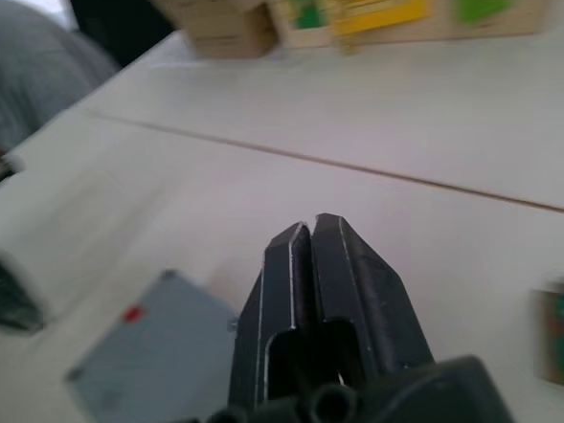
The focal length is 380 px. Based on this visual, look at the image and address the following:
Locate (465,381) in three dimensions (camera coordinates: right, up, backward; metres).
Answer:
(0.023, -0.021, -0.046)

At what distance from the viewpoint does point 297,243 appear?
8.2cm

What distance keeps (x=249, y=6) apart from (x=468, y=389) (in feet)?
1.699

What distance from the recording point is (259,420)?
0.053 meters

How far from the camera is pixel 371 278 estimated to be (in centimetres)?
6.8

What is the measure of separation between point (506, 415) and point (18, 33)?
1116 mm

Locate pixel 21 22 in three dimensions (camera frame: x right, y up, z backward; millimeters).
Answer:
(-599, 435, -866)

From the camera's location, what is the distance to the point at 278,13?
46.0 cm

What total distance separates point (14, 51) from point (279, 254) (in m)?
1.050

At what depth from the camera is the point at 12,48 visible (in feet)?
2.791

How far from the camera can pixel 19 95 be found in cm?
86.5

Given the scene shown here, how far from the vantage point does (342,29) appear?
40.8 cm

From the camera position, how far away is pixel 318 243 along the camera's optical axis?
0.256ft

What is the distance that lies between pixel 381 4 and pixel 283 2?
0.129 m

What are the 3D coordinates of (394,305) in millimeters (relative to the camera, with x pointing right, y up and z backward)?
(20, -16, -64)

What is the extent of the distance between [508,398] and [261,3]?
0.496 meters

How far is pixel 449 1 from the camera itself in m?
0.341
